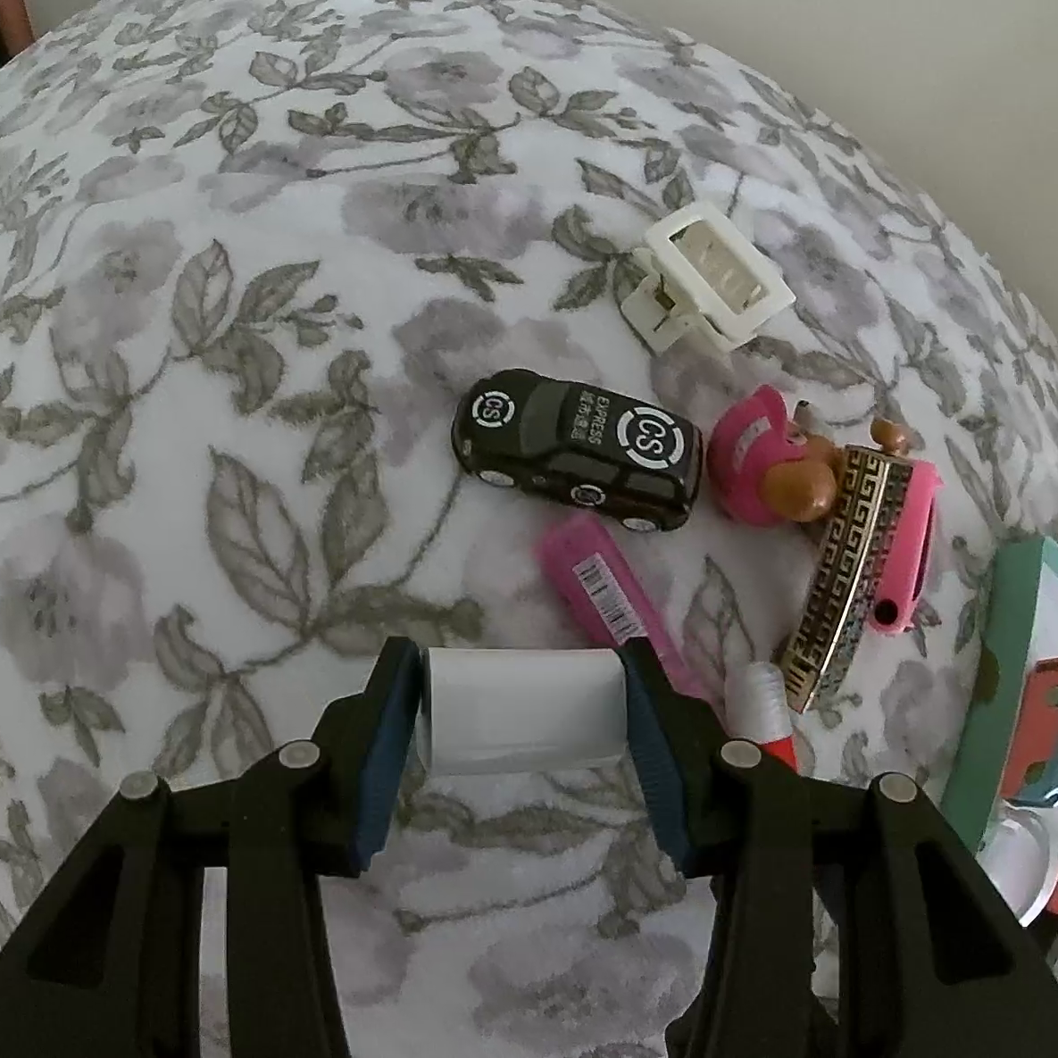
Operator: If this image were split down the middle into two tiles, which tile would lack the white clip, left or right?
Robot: left
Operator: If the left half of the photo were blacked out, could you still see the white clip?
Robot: yes
